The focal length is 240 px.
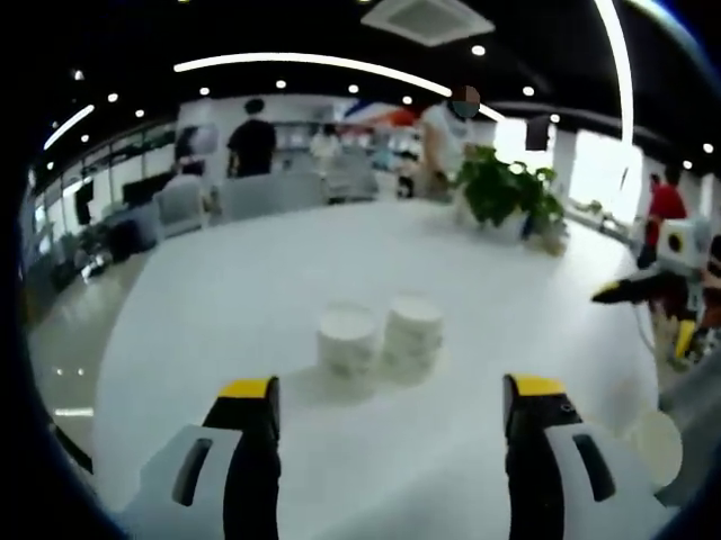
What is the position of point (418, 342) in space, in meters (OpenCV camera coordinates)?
(0.033, 0.065, 0.231)

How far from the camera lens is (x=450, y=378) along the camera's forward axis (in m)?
0.259

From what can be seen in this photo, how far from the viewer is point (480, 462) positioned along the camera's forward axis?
16.0 centimetres

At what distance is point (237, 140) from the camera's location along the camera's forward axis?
1622mm

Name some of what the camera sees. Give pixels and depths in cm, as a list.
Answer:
- potted plant (507, 197): 62.5 cm
- white worktop (225, 305): 35.0 cm

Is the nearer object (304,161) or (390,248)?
(390,248)

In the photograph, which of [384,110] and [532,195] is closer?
[532,195]

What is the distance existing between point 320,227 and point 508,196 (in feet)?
1.972

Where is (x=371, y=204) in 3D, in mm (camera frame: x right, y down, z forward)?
(-69, -355, 1133)

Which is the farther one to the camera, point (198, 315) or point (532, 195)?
point (532, 195)

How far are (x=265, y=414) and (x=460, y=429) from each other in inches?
7.91

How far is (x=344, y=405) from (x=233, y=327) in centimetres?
21.2

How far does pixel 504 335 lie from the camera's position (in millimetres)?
328

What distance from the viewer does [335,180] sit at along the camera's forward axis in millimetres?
2460

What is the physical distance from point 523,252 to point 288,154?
476.0cm

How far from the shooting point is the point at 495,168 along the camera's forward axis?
600mm

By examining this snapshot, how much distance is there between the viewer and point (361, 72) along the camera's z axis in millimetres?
3764

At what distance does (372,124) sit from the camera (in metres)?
4.670
